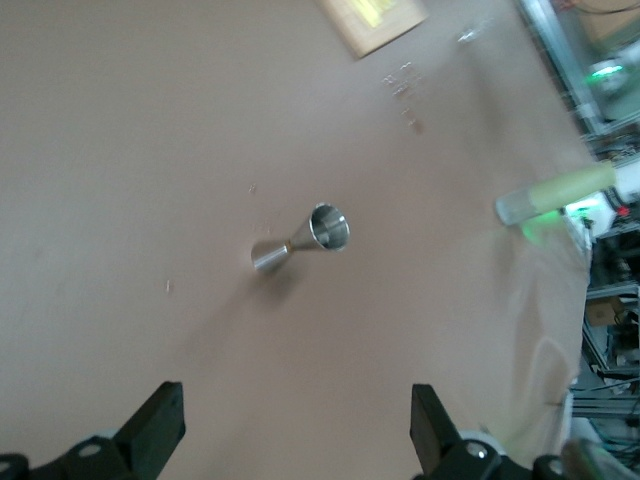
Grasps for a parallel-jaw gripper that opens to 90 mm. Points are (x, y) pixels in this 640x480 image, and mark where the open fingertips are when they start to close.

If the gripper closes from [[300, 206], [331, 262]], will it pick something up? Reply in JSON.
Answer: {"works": true}

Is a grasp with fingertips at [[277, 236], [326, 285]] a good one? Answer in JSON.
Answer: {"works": false, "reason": "slips"}

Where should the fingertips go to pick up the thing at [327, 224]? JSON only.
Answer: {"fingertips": [[297, 205], [328, 266]]}

